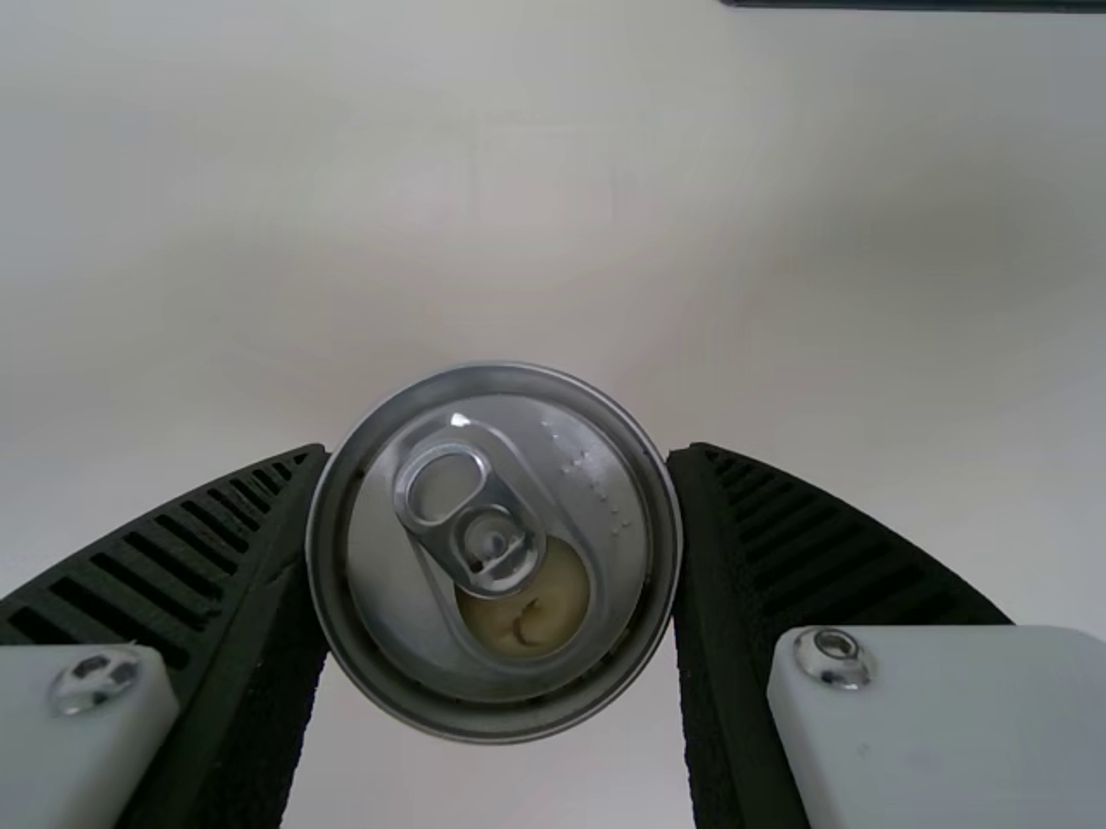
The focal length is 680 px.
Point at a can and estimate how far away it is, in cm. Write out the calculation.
Pixel: (496, 534)
Endpoints: (461, 740), (524, 366)
Span in the image = √((524 − 461)² + (740 − 366)²) = 379 px
Physical span ≈ 5.8 cm
Depth = focal length × physical span ÷ span in the image = 680 × 5.8 ÷ 379 = 10.4 cm
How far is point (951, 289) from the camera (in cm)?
31.2
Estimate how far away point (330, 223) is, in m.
0.292
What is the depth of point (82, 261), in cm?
27.9
